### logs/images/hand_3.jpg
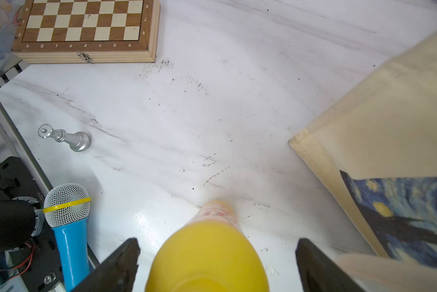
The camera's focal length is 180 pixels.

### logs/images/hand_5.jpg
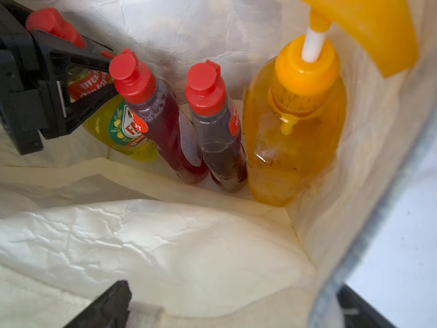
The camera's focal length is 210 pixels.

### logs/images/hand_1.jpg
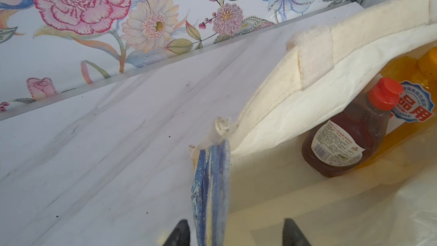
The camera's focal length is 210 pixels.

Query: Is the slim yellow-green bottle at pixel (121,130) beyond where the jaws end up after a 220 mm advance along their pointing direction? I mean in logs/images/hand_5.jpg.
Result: no
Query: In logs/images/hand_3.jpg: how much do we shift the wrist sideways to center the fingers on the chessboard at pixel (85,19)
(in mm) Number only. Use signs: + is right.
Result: -233
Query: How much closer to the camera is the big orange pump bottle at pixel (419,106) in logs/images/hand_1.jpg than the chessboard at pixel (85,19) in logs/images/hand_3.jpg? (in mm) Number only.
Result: 76
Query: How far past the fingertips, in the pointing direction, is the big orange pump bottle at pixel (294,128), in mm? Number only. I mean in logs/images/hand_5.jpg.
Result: 77
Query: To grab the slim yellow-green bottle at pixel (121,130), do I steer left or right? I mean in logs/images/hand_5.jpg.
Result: left
